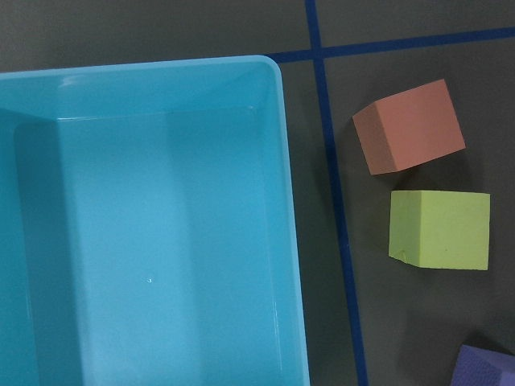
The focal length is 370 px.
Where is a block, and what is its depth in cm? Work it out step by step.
Location: (408, 129)
Opposite edges: (397, 94), (419, 163)
Size in pixels = √((419 - 397)² + (163 - 94)²) = 72 px
True size ≈ 6.0 cm
Distance = focal length × true size / size in pixels = 370 × 6.0 / 72 = 30.8 cm
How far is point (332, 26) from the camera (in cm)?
36.2
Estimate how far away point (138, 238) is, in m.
0.348
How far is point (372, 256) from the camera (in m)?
0.368
